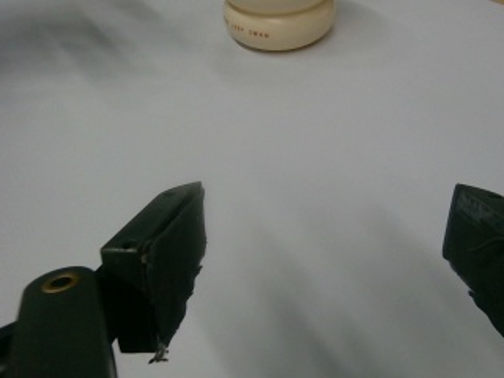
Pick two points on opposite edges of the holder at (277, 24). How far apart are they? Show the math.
Actual span ≈ 9.0 cm
Opposite edges: (227, 25), (331, 25)
Span in the image = 331 − 227 = 104 px
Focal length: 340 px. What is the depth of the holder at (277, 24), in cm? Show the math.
Depth = focal length × actual span ÷ span in the image = 340 × 9.0 ÷ 104 = 29.4 cm
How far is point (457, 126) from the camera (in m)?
0.23
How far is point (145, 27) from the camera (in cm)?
34.3
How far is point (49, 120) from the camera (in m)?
0.26
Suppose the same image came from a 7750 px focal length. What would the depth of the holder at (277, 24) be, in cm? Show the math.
Depth = focal length × actual span ÷ span in the image = 7750 × 9.0 ÷ 104 = 670.7 cm
